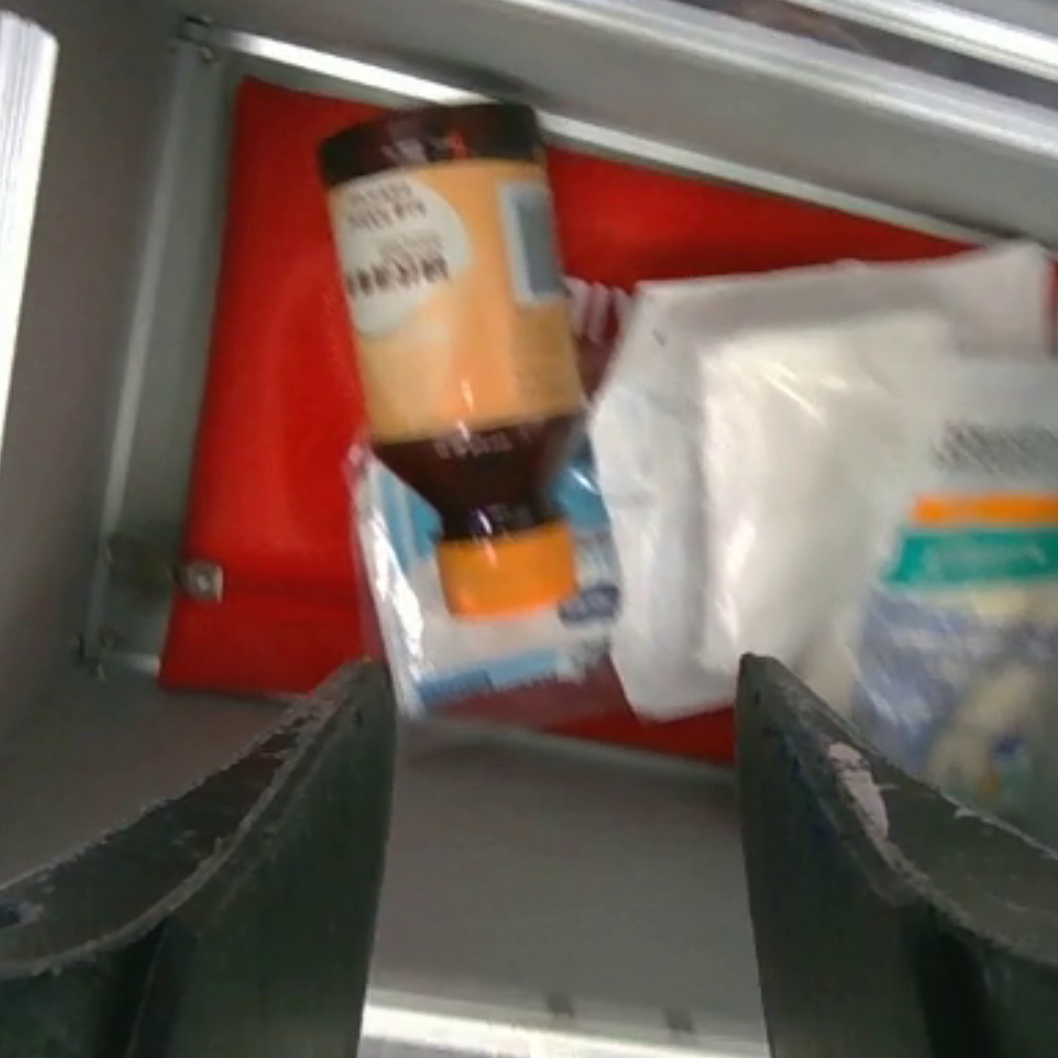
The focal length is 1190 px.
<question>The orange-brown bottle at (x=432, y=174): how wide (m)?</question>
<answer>0.041 m</answer>
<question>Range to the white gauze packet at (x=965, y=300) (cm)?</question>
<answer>26.2 cm</answer>
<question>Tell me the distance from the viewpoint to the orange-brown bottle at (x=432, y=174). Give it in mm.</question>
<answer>217 mm</answer>
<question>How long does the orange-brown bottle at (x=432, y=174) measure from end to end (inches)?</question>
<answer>3.8 in</answer>
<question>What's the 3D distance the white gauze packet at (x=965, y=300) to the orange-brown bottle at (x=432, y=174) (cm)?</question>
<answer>12.2 cm</answer>
